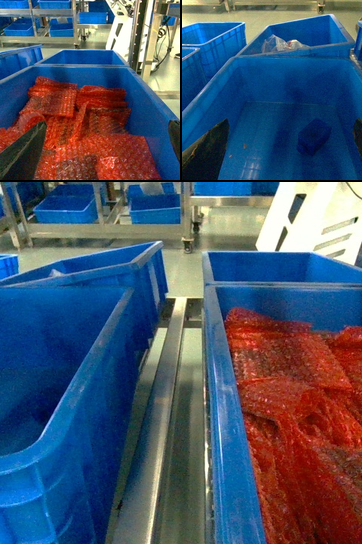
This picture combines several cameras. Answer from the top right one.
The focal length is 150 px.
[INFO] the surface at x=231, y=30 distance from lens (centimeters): 75
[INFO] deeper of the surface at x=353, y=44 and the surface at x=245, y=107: surface at x=245, y=107
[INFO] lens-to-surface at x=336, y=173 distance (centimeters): 30
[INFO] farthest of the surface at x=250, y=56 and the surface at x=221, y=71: surface at x=250, y=56
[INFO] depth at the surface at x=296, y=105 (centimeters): 48
